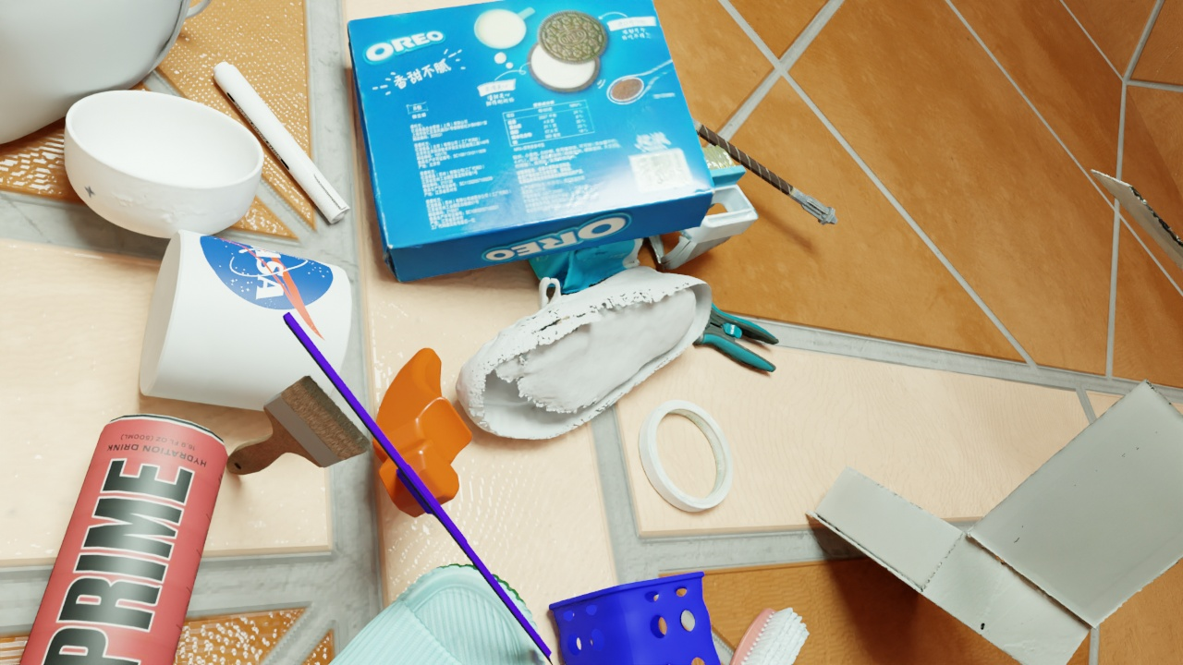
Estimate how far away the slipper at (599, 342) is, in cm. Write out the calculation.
Edge pixels: (476, 426), (683, 274)
Actual size across the line of sight ≈ 19.6 cm
Size in pixels = sqrt((683 - 476)^2 + (426 - 274)^2) = 257 px
Focal length ≈ 850 px
Distance from the camera = focal length * actual size / size in pixels = 850 * 19.6 / 257 = 64.8 cm
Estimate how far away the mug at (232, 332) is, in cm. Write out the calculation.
Edge pixels: (148, 312), (348, 345)
Actual size across the line of sight ≈ 11.7 cm
Size in pixels = sqrt((348 - 148)^2 + (345 - 312)^2) = 203 px
Distance from the camera = focal length * actual size / size in pixels = 850 * 11.7 / 203 = 49.0 cm
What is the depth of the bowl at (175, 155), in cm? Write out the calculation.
Edge pixels: (64, 164), (263, 164)
Actual size across the line of sight ≈ 11.7 cm
Size in pixels = 263 - 64 = 199 px
Distance from the camera = focal length * actual size / size in pixels = 850 * 11.7 / 199 = 50.0 cm
